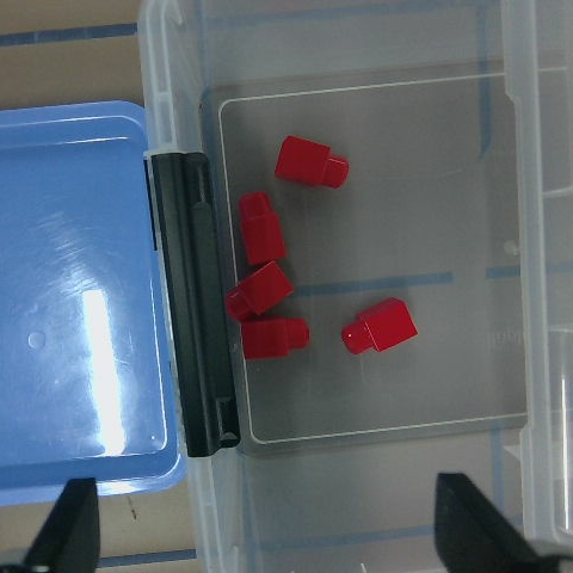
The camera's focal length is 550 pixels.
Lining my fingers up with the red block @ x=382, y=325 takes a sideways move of 121 millimeters right.
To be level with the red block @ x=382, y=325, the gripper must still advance 307 millimeters.
